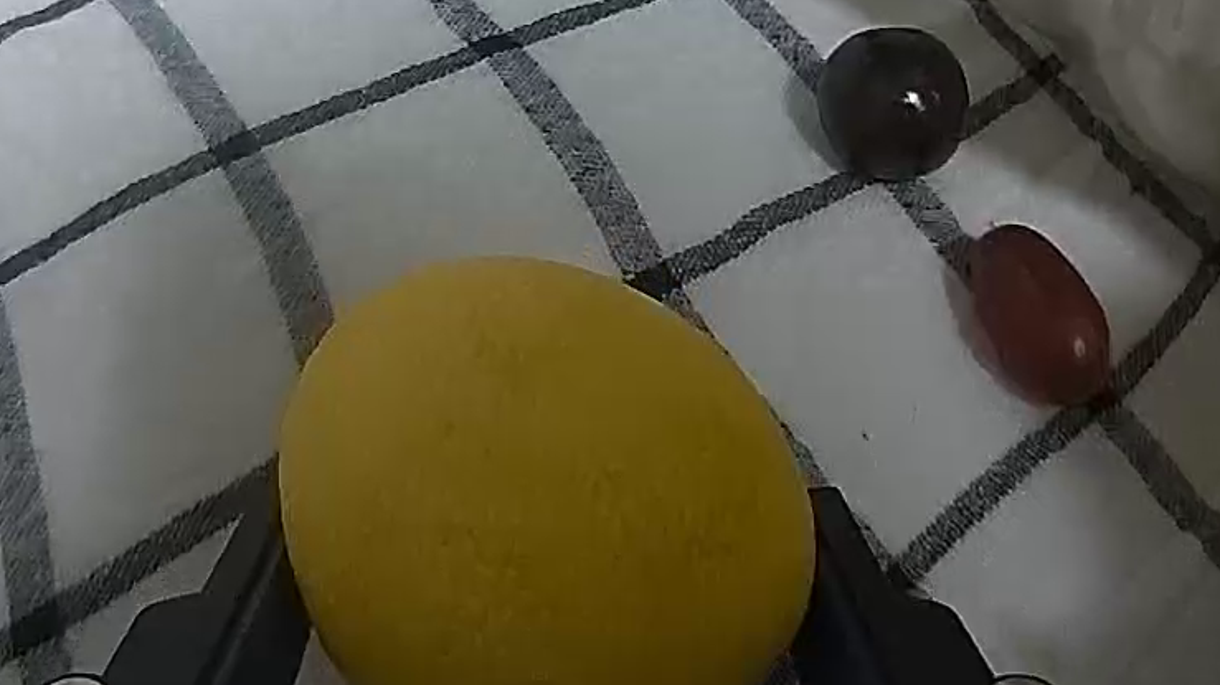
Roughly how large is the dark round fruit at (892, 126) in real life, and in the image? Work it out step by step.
True size: about 2.8 cm
Edge pixels: (892, 28), (892, 182)
Apparent size = 182 - 28 = 154 px
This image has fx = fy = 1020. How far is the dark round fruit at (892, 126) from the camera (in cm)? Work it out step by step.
Distance from the camera = focal length * true size / apparent size = 1020 * 2.8 / 154 = 18.5 cm
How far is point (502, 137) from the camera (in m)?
0.18
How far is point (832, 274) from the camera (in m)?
0.17
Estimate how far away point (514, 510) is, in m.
0.09
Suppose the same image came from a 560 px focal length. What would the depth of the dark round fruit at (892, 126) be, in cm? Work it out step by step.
Distance from the camera = focal length * true size / apparent size = 560 * 2.8 / 154 = 10.2 cm
